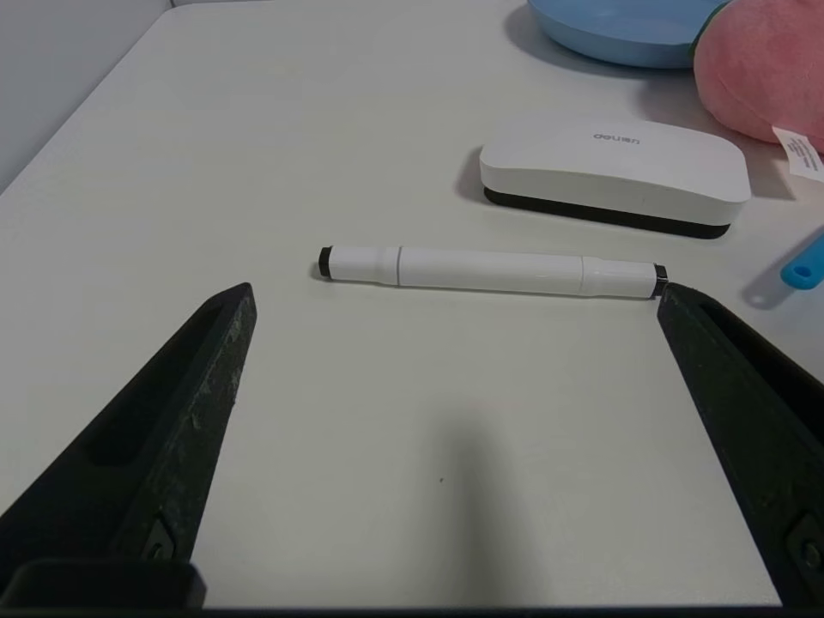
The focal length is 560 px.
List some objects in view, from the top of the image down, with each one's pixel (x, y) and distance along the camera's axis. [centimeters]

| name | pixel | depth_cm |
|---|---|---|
| white whiteboard eraser | [653, 176] | 25.2 |
| white marker pen | [578, 275] | 23.4 |

